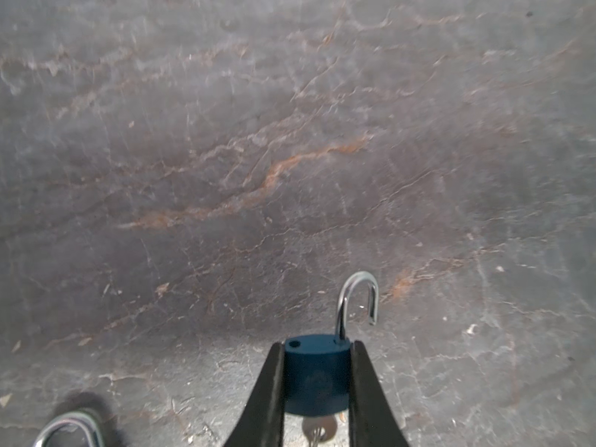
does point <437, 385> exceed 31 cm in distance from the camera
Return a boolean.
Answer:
False
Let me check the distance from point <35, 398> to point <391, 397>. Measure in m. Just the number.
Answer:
0.199
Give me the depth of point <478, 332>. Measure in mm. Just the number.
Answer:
165
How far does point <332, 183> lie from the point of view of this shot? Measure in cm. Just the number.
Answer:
17.7
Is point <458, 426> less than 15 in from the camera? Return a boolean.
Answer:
True
